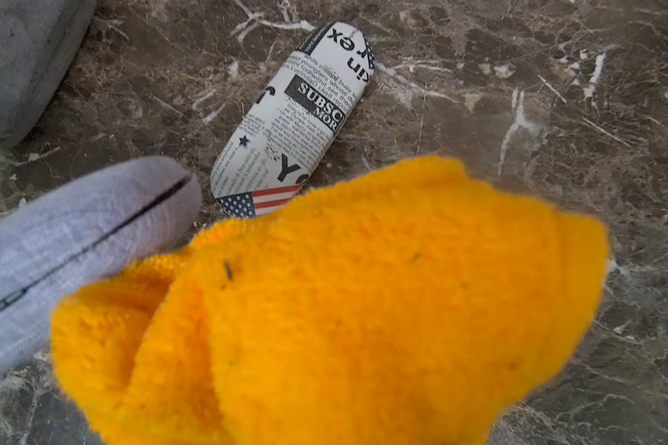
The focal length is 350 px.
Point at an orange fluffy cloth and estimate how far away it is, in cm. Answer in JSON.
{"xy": [292, 366], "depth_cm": 6.4}
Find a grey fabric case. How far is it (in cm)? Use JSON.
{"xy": [21, 50], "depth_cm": 27.3}
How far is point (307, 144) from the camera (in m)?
0.253
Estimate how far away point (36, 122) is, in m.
0.291
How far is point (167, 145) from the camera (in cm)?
29.1
